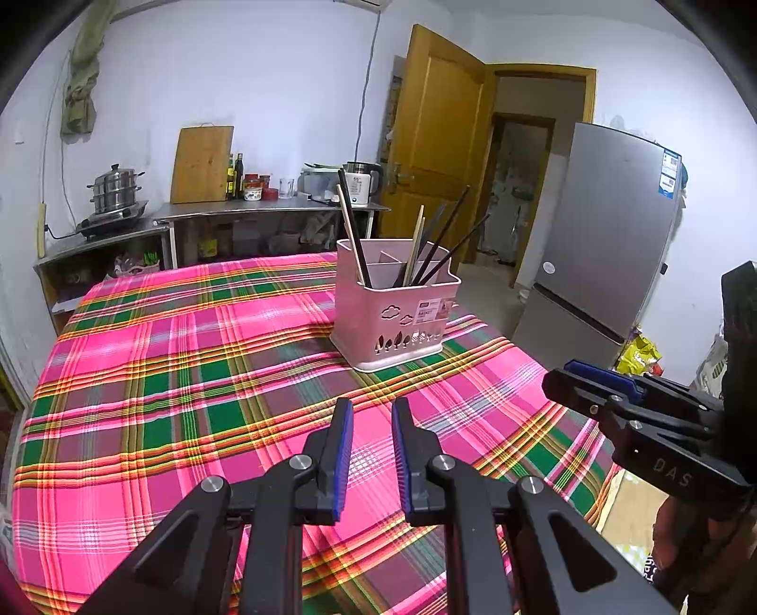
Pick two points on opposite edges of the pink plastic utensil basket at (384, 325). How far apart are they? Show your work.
Physical span ≈ 15.4 cm
Opposite edges: (335, 301), (450, 309)
Span in pixels = sqrt((450 - 335)^2 + (309 - 301)^2) = 115 px
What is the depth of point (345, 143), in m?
1.579
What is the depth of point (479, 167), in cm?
181.2
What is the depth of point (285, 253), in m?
1.595
